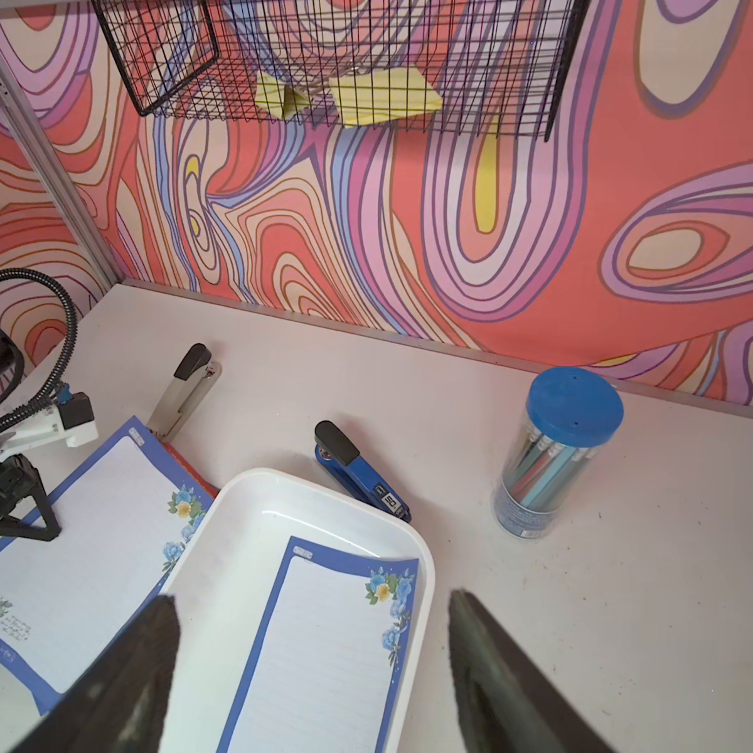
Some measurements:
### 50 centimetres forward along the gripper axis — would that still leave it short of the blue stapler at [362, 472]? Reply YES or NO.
NO.

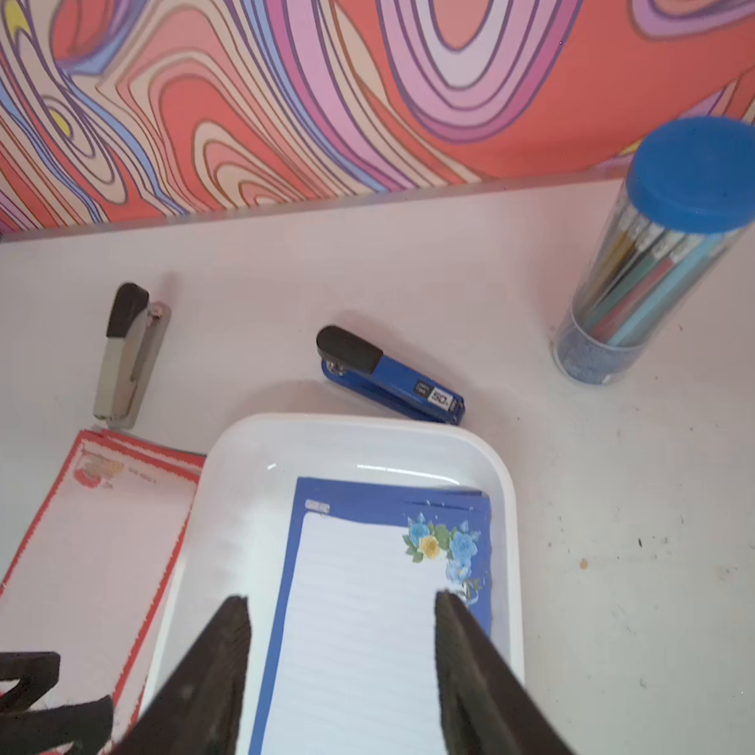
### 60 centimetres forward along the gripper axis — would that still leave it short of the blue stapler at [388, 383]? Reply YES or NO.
NO.

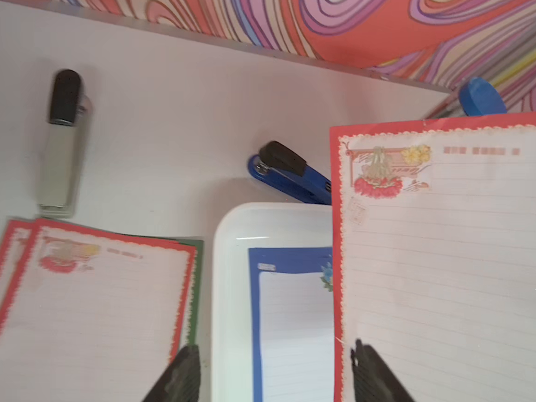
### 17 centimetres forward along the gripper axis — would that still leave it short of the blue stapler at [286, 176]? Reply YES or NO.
YES.

